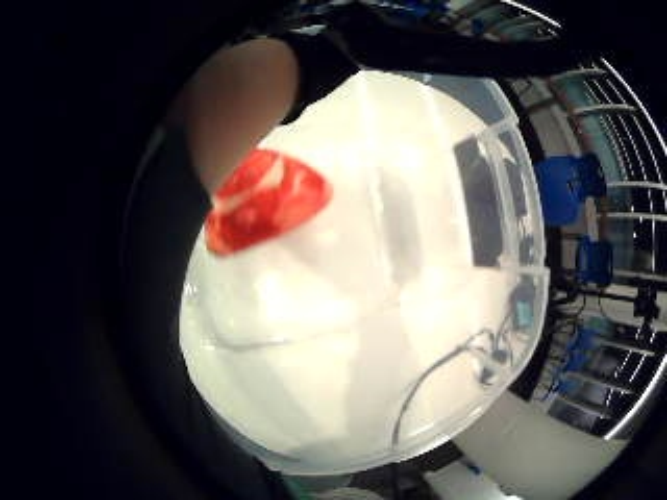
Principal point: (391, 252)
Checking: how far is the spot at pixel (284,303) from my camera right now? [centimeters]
18.6 cm
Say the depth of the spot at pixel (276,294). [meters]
0.183 m
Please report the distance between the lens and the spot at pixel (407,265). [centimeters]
24.1 cm
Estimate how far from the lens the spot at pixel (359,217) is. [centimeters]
21.8 cm
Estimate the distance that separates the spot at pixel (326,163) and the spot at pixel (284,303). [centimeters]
19.3 cm
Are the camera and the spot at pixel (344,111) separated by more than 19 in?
no
